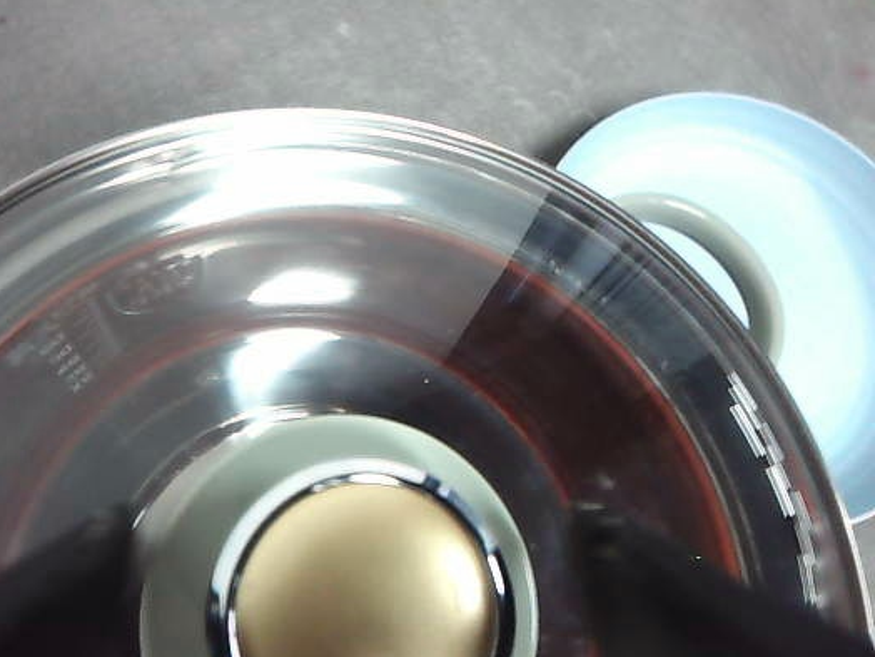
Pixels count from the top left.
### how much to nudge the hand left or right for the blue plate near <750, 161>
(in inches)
right 7.8 inches

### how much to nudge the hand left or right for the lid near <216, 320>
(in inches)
left 1.3 inches

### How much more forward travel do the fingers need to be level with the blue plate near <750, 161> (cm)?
27.6 centimeters

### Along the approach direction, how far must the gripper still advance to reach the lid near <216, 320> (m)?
0.062 meters

